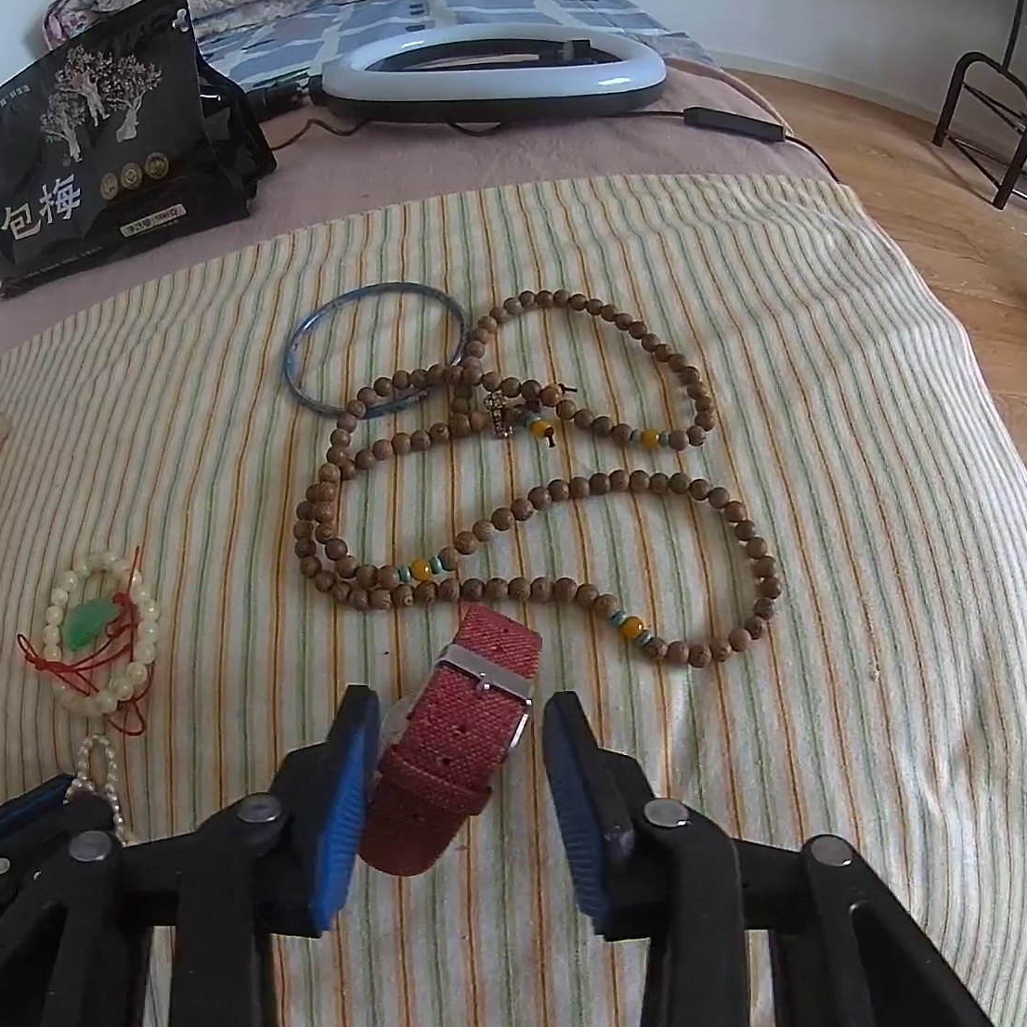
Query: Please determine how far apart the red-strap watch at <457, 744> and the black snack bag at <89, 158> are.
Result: 36.7cm
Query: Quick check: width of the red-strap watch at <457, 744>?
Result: 1.8cm
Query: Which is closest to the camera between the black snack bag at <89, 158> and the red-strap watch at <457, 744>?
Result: The red-strap watch
